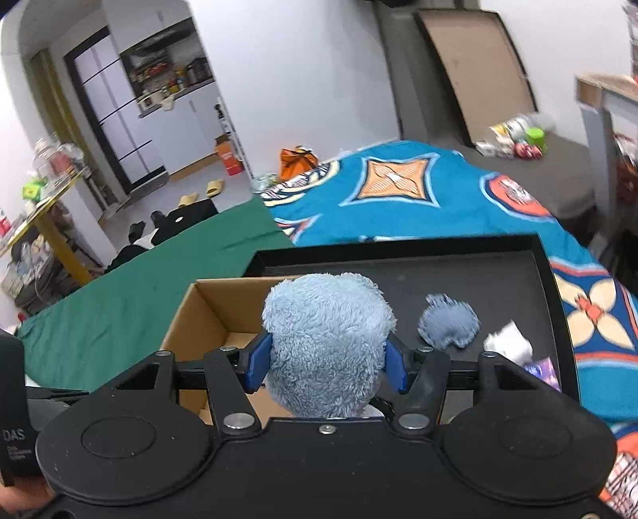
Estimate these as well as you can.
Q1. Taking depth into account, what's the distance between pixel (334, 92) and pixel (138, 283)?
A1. Approx. 1366 millimeters

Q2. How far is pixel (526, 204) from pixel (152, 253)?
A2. Approx. 795 millimeters

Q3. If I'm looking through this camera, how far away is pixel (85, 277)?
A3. Approx. 1002 millimeters

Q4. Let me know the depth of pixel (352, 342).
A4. Approx. 117 millimeters

